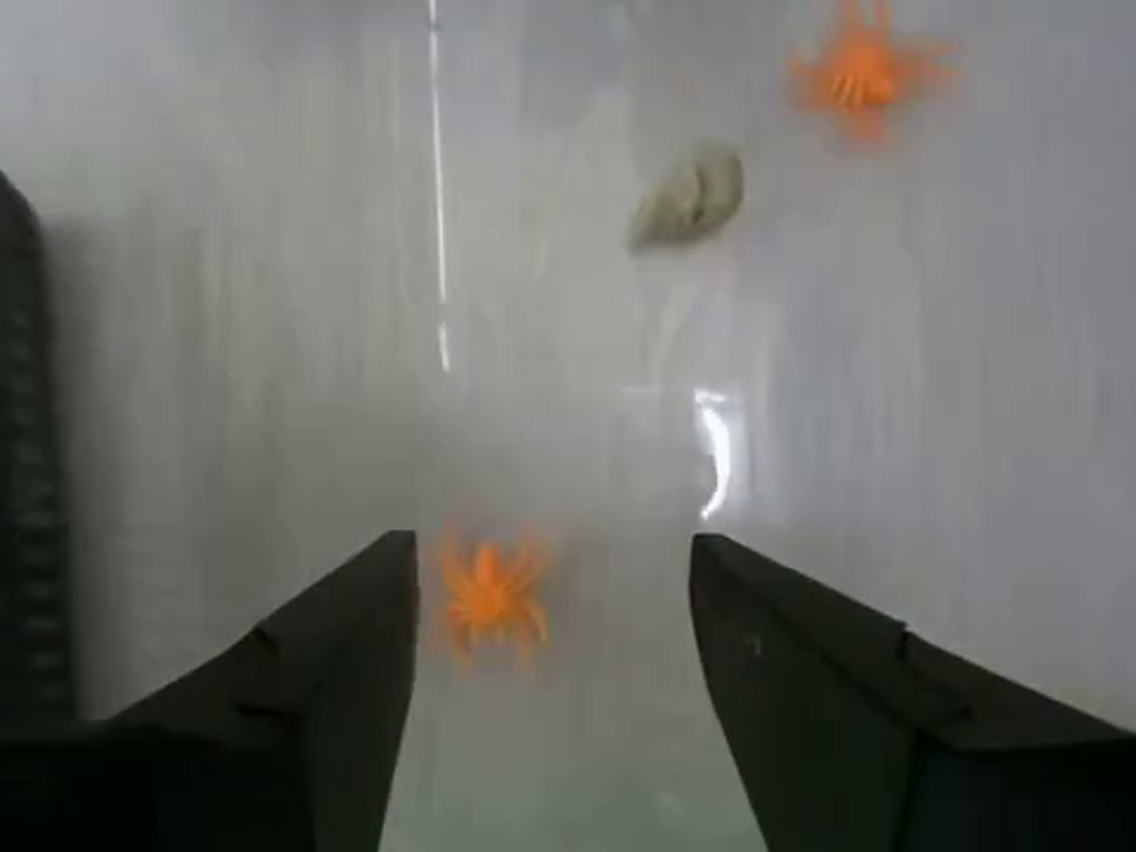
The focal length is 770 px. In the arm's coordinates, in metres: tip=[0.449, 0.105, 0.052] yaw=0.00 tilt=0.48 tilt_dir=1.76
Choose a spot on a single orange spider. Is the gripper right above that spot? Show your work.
Single orange spider: at (493, 590)
Going straight down, the gripper lands at: (561, 553)
Error right in the image ≈ -0.014 m
Error up in the image ≈ -0.007 m
Image right, in the arm's axes = (cos(yaw), sin(yaw)) = (cos(0.00), sin(0.00)) = (1.000, 0.000)
Image up, in the arm's axes = (-sin(yaw), cos(yaw)) = (0.000, 1.000)
Move = error right * image right + error up * image up = -0.014 * (1.000, 0.000) + (-0.007) * (0.000, 1.000) = (-0.014, -0.007) m
Target = tip + move = (0.449, 0.105) + (-0.014, -0.007) = (0.435, 0.098) m
Distance to move = sqrt((-0.014)^2 + (-0.007)^2) = 0.016 m
Lined up (within 0.02 m)? 0.016 < 0.02, so yes
